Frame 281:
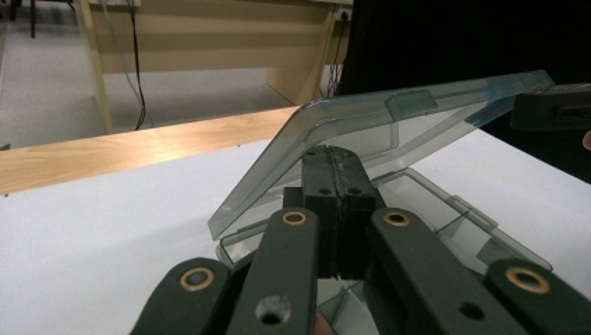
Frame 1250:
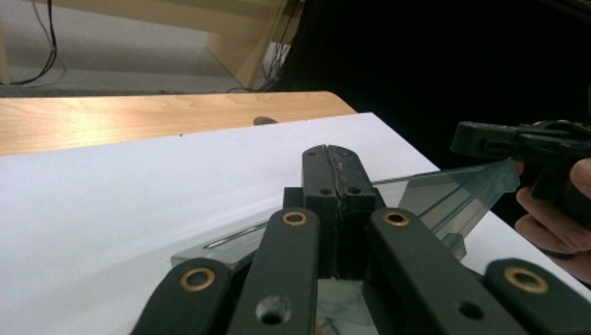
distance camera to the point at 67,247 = 0.19 m
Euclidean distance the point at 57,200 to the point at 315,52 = 1.40 m
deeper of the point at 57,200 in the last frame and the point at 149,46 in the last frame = the point at 149,46 in the last frame
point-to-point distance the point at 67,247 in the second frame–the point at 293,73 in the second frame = 1.44 m
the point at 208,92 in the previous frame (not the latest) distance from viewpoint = 2.09 m
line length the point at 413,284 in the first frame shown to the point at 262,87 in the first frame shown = 2.35 m
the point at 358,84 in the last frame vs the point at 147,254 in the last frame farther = the point at 358,84 in the last frame
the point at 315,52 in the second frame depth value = 1.46 m
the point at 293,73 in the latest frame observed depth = 1.52 m
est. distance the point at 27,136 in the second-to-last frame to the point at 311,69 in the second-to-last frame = 1.51 m
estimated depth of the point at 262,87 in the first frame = 2.30 m
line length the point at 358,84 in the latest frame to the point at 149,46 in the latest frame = 1.38 m
